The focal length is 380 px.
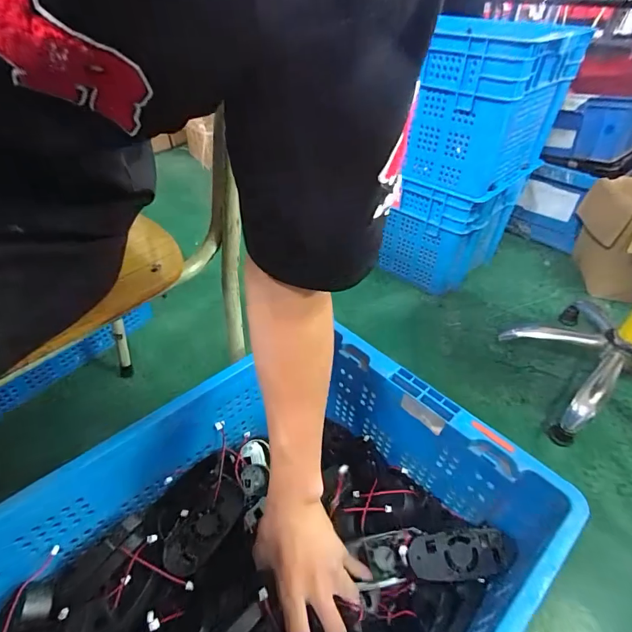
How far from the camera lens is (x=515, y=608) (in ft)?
0.96

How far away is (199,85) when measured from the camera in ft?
0.80

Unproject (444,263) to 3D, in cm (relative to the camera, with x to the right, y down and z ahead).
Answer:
(36.4, -14.4, 108.7)

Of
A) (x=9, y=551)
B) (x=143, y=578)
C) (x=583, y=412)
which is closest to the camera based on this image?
(x=9, y=551)

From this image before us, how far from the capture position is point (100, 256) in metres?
0.41

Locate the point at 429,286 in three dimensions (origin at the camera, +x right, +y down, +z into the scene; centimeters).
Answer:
(33.0, -8.2, 111.3)

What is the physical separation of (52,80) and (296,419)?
281 mm

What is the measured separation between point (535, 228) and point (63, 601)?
151.1cm

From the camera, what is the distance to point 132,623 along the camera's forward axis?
1.255 ft

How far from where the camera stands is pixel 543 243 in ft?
4.27

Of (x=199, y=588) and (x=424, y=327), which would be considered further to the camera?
(x=424, y=327)

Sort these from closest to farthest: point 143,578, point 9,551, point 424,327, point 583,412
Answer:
1. point 9,551
2. point 143,578
3. point 583,412
4. point 424,327

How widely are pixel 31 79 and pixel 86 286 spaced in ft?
0.83

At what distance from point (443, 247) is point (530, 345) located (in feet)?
1.15

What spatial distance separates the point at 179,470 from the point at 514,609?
0.40 metres

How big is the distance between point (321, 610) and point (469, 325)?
852 mm

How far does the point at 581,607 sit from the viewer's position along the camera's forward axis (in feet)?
1.76

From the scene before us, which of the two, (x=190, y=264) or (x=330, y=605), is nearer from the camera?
(x=330, y=605)

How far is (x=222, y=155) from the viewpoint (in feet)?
1.40

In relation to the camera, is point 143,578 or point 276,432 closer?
point 276,432

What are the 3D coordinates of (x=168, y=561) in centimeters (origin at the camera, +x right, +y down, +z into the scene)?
(-17.1, 28.5, 42.2)

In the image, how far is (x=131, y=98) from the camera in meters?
0.19

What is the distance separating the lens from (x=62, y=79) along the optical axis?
0.18m
